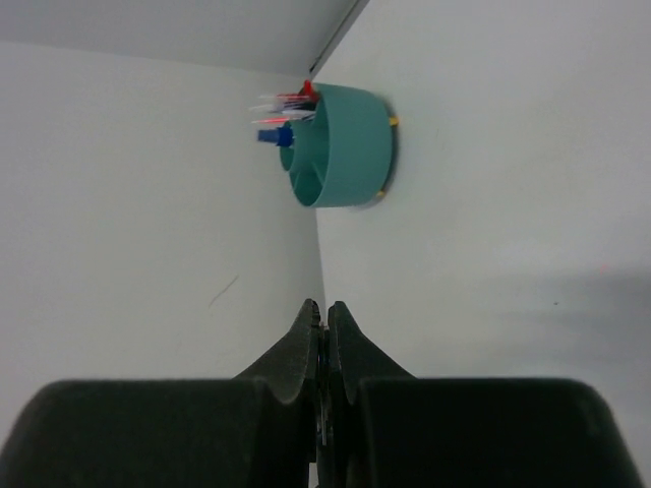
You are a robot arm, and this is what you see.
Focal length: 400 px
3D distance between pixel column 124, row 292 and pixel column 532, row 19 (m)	0.663
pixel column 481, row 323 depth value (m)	0.366
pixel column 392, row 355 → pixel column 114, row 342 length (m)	0.452
